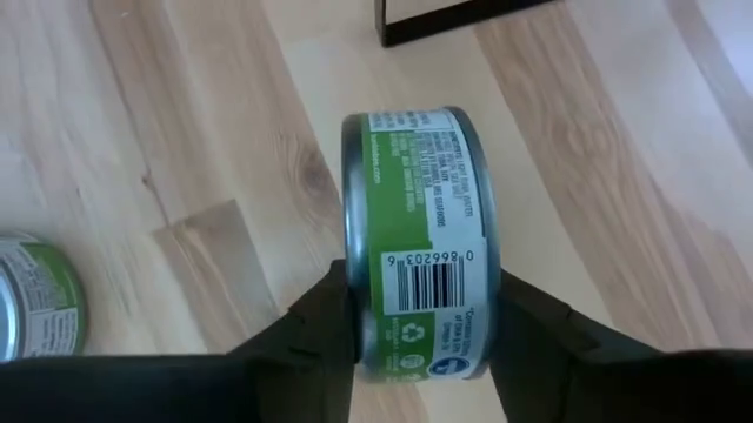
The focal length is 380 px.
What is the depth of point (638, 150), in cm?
17.6
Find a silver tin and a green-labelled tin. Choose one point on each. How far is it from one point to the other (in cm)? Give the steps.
Silver tin: at (354, 176), depth ≈ 8.9 cm
Green-labelled tin: at (421, 247), depth ≈ 8.5 cm
Difference in the image plane ≈ 2.2 cm
Depth difference = 8.9 - 8.5 = 0.4 cm
Distance = √(difference in the image plane² + depth difference²) = √(2.2² + 0.4²) = 2.2 cm
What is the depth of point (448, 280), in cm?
8.5
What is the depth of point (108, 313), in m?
0.169
